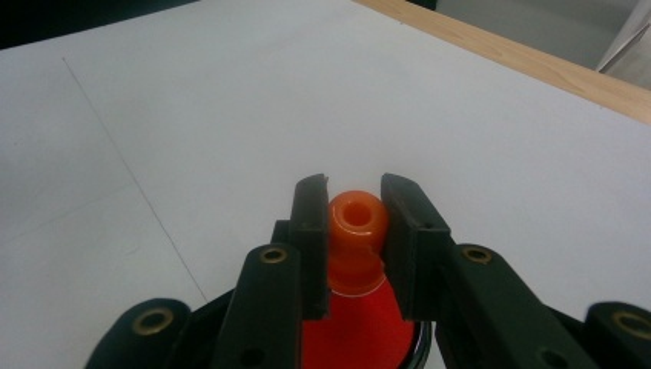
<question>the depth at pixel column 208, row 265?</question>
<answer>0.164m</answer>
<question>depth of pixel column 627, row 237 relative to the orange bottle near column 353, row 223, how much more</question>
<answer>0.073m</answer>
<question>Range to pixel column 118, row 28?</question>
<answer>0.339m</answer>
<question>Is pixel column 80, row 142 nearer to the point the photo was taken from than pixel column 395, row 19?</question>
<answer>Yes</answer>
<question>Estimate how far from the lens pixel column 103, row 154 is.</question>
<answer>0.218m</answer>
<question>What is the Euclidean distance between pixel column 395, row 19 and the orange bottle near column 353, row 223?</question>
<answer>0.370m</answer>
